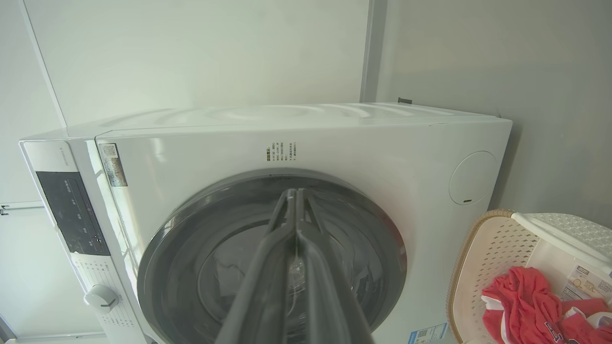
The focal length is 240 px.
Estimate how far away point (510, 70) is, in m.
0.445
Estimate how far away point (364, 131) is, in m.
0.373
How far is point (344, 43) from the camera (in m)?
0.823
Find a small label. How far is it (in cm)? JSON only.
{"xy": [281, 151], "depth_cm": 35.6}
